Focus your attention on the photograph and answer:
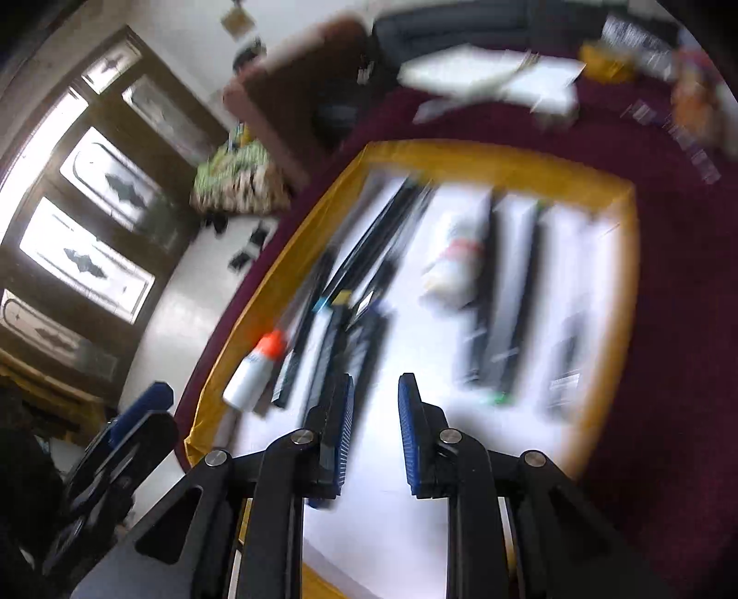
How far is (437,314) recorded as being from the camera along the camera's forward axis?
0.181 meters

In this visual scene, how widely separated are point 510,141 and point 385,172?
5.30 inches

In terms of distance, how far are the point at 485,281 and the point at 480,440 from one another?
9.6 cm

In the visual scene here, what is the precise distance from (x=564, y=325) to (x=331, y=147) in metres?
1.379

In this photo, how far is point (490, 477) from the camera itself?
5.8 centimetres

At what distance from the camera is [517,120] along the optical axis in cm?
23.2

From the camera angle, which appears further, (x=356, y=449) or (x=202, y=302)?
(x=202, y=302)

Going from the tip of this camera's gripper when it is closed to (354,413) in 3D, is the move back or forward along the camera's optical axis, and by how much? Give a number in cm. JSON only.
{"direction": "forward", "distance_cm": 4.6}

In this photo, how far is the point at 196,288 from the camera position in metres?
1.916

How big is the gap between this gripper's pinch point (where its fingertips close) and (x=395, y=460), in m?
0.057

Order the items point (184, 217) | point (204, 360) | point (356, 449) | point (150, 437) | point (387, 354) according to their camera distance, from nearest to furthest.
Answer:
1. point (150, 437)
2. point (356, 449)
3. point (387, 354)
4. point (204, 360)
5. point (184, 217)

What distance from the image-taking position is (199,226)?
243.8 centimetres

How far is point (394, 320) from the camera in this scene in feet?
0.631

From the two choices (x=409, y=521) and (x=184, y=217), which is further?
(x=184, y=217)

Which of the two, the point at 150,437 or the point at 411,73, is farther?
the point at 411,73

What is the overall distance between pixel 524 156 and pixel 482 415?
228 mm

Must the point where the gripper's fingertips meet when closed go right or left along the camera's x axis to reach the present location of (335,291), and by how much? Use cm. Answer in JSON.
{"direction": "left", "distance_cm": 2.9}

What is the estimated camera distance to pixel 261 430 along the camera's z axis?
0.198m

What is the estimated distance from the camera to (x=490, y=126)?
24.2 cm

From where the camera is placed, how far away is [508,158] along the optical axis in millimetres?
160

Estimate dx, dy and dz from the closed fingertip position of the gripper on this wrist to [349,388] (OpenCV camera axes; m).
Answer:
(-0.009, -0.007, -0.022)

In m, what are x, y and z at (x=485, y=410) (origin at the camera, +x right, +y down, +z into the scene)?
(0.064, 0.055, 0.143)

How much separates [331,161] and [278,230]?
0.115 m

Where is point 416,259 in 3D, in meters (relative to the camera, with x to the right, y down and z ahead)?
(0.034, -0.039, 0.205)

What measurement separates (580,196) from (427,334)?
145 millimetres

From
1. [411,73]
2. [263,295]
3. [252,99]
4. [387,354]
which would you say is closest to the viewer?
[387,354]

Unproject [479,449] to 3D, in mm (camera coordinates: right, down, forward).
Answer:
(31, 40, 71)
